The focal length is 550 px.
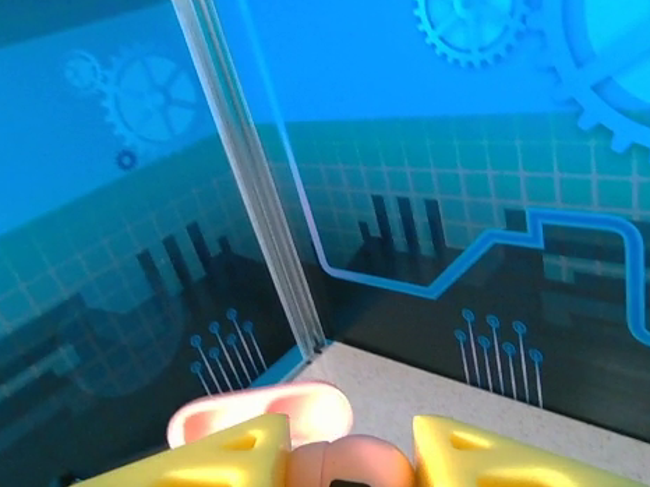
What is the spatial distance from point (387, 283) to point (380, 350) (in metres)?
0.153

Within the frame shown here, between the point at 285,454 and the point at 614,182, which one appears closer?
the point at 285,454

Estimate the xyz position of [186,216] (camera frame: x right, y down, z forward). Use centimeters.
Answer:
(-20.6, -4.0, 82.1)

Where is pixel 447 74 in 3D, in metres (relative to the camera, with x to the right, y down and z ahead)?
(0.132, -0.182, 0.583)

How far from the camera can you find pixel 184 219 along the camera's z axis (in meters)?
0.820

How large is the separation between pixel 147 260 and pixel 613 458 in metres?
0.652

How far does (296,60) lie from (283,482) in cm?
69.7

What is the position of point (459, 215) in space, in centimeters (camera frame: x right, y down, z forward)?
(16.5, -3.4, 66.4)

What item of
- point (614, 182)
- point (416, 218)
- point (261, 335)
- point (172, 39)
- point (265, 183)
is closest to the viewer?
point (614, 182)

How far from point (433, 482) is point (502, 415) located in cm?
72.0

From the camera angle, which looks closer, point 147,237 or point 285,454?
point 285,454

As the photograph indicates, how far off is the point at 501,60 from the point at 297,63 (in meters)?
0.289

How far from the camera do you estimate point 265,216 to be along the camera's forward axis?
2.961 feet

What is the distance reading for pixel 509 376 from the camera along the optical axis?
2.419 ft

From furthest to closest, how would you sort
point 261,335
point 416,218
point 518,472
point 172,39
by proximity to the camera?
1. point 261,335
2. point 172,39
3. point 416,218
4. point 518,472

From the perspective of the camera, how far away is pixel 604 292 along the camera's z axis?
0.579 metres

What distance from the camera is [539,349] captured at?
0.678 metres

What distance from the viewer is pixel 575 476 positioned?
6.7 centimetres

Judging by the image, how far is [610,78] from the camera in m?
0.474

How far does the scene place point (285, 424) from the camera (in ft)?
0.284

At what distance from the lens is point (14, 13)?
0.631 meters

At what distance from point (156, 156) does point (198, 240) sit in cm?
14.2

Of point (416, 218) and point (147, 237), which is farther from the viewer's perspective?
point (147, 237)
